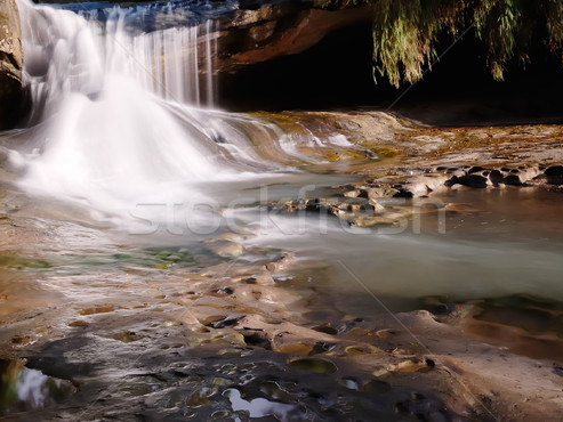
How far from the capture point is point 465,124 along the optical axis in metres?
13.4

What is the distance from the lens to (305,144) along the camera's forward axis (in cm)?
1087

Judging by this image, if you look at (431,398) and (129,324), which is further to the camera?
(129,324)

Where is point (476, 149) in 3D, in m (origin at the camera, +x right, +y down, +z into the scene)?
(3.63, -1.14, 9.57)

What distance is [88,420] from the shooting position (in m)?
1.52

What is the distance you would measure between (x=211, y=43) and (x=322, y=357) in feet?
41.4

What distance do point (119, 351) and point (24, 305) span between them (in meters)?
1.08

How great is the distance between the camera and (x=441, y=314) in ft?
9.70

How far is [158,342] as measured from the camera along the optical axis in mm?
2203

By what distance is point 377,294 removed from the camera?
11.0 ft

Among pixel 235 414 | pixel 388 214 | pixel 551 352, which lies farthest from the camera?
pixel 388 214

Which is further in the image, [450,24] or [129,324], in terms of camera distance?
[450,24]

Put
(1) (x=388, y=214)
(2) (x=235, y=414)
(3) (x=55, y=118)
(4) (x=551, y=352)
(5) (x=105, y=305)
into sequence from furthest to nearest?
(3) (x=55, y=118) → (1) (x=388, y=214) → (5) (x=105, y=305) → (4) (x=551, y=352) → (2) (x=235, y=414)

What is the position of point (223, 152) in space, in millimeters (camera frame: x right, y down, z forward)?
(-1076, -1088, 9574)

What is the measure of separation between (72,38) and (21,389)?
11.7 metres

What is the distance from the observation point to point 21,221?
16.1 ft

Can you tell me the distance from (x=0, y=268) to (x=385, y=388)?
2906mm

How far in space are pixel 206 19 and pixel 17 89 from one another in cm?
480

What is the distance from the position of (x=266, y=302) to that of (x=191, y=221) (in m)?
2.82

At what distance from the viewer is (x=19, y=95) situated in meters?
11.1

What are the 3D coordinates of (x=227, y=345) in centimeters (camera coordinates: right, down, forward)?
(-23, 56, 218)

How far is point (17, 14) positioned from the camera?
10822 millimetres

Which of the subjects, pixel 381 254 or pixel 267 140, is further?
pixel 267 140
